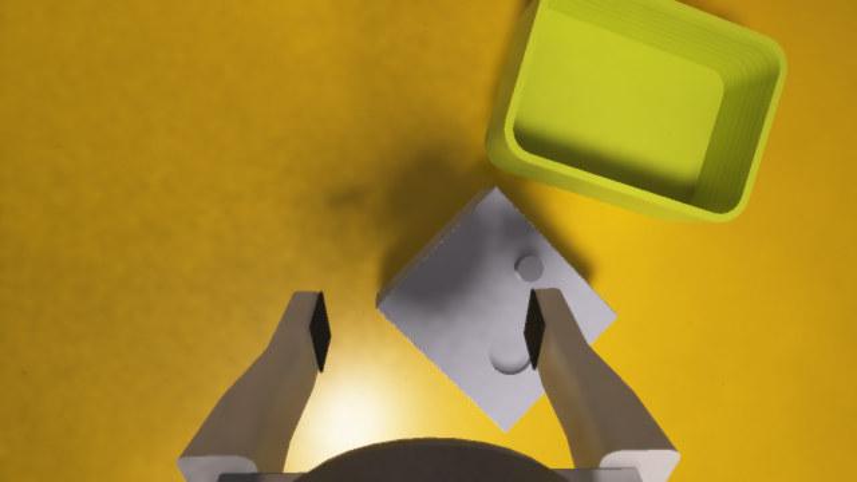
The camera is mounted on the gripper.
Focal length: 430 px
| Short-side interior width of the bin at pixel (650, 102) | 7.9 centimeters |
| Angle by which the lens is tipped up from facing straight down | 7° |
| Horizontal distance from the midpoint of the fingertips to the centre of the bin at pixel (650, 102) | 13.3 centimeters |
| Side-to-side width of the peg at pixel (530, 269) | 1.1 centimeters |
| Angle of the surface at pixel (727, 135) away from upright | 0° |
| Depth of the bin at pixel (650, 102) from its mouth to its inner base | 3.2 centimeters |
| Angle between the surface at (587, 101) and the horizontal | 0° |
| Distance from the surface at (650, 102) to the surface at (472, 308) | 14.3 centimeters |
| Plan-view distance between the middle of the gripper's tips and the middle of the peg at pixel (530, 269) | 4.9 centimeters |
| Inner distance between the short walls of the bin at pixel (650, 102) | 11.1 centimeters |
